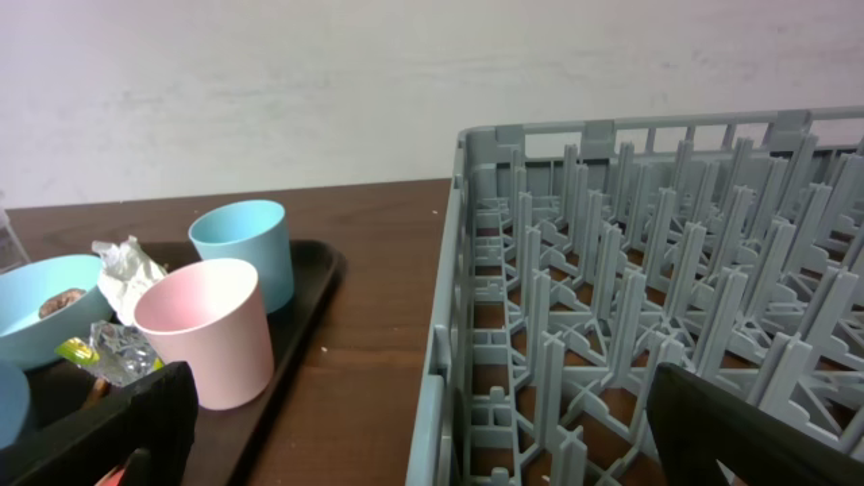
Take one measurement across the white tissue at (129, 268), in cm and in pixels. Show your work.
Real size ≈ 5.2 cm
Edge pixels: (103, 292), (145, 255)
Size in pixels = sqrt((145 - 103)^2 + (292 - 255)^2) = 56 px
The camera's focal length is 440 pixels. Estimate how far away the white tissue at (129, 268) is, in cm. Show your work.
Distance from the camera = focal length * real size / size in pixels = 440 * 5.2 / 56 = 40.9 cm
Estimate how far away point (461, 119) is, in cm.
57.8
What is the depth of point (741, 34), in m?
0.51
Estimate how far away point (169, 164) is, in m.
0.63
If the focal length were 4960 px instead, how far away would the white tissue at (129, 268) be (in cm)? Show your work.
Distance from the camera = focal length * real size / size in pixels = 4960 * 5.2 / 56 = 460.6 cm
